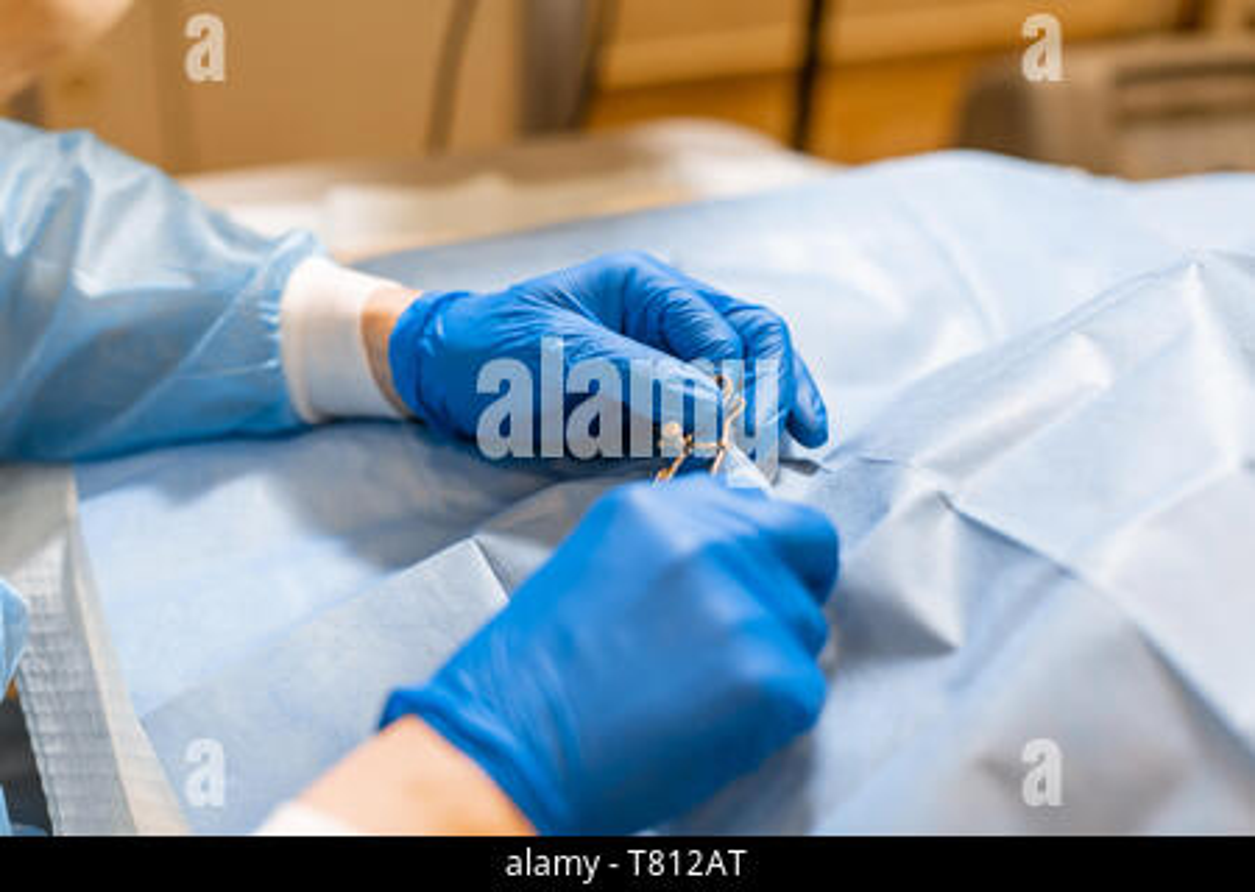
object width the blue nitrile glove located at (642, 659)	8.5 centimeters
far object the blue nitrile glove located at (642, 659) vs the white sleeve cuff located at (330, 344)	the white sleeve cuff
